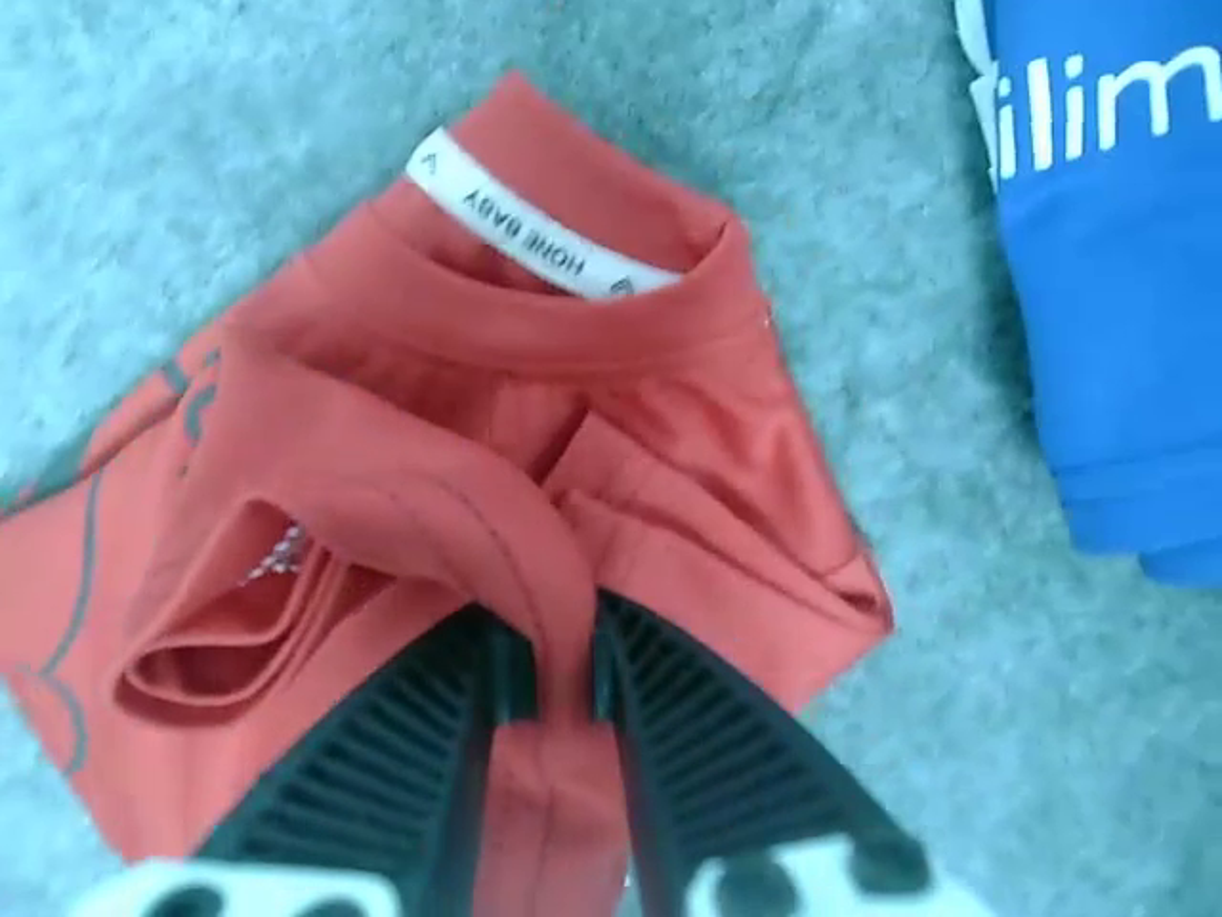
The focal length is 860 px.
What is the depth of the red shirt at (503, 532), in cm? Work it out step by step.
Actual span ~ 15.3 cm
Opposite edges: (148, 855), (765, 296)
Apparent span = sqrt((765 - 148)**2 + (855 - 296)**2) = 833 px
Distance = focal length * actual span / apparent span = 860 * 15.3 / 833 = 15.8 cm
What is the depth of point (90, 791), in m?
0.164
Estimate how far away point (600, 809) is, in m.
0.138
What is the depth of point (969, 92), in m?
0.188
